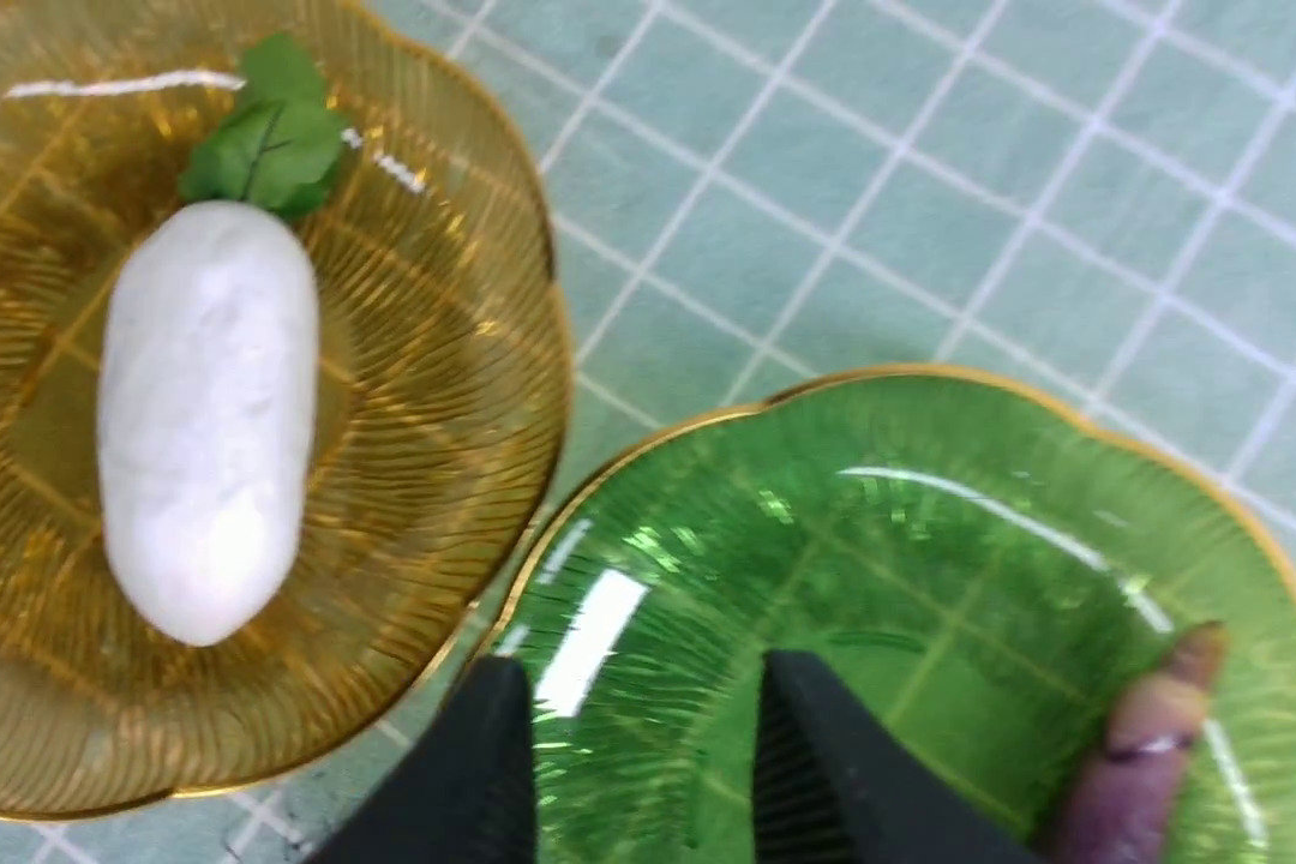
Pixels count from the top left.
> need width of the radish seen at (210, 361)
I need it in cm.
6.2 cm
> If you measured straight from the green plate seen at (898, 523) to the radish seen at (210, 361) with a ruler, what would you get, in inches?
7.7 in
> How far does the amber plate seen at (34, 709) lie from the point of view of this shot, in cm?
30.7 cm
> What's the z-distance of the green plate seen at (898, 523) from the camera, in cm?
31.4 cm
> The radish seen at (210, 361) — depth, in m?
0.287 m
